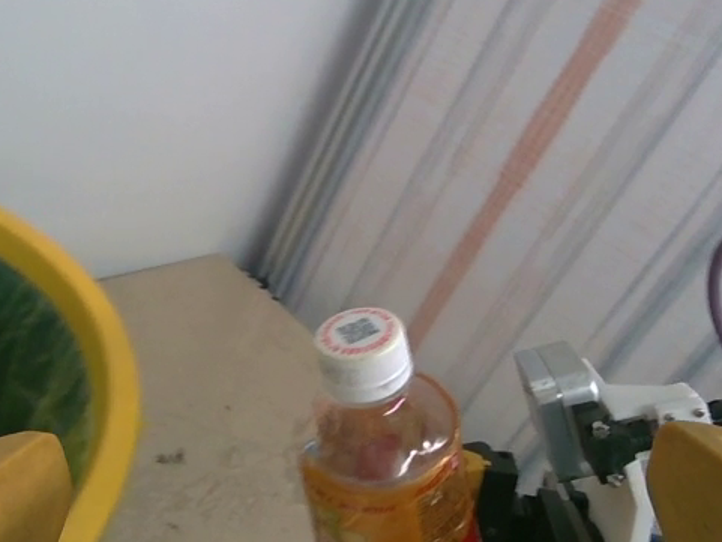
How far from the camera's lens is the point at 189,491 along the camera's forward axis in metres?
0.571

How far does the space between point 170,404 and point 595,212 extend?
54.2 cm

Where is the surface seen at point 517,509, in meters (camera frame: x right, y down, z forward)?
(0.073, 0.111, 0.281)

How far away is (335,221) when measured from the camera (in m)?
0.908

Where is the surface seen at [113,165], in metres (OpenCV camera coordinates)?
(-0.289, -0.123, 0.668)

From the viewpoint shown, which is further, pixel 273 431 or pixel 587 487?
pixel 273 431

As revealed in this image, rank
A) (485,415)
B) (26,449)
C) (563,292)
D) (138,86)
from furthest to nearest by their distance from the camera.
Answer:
(485,415)
(563,292)
(138,86)
(26,449)

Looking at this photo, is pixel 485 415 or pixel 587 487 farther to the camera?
pixel 485 415

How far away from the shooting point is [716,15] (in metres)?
0.610

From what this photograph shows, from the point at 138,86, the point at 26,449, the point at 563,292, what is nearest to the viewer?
the point at 26,449

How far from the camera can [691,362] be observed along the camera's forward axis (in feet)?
2.248

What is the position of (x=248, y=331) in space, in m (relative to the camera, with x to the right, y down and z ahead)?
(-0.157, 0.083, 0.815)

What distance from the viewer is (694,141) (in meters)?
0.643

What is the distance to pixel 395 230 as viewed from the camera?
857 millimetres

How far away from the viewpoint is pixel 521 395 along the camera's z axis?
80.0cm

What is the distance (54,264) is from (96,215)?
0.453 meters

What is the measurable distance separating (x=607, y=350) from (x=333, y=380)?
0.628 meters

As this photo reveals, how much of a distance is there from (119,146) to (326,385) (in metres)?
0.564

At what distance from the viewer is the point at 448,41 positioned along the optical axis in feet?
2.510

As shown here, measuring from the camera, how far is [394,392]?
0.191 metres

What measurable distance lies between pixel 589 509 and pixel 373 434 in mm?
110

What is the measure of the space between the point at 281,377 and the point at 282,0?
1.567ft

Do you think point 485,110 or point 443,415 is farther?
point 485,110
